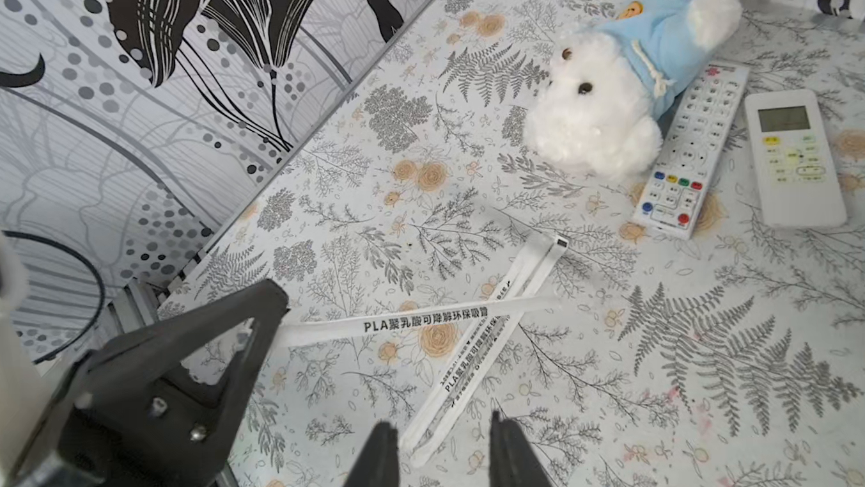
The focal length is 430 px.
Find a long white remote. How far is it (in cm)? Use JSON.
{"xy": [669, 207], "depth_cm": 38.7}
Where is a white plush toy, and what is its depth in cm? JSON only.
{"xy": [623, 68], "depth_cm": 38.1}
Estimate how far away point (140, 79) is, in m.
0.54
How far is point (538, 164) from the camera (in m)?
0.48
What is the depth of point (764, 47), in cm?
44.6
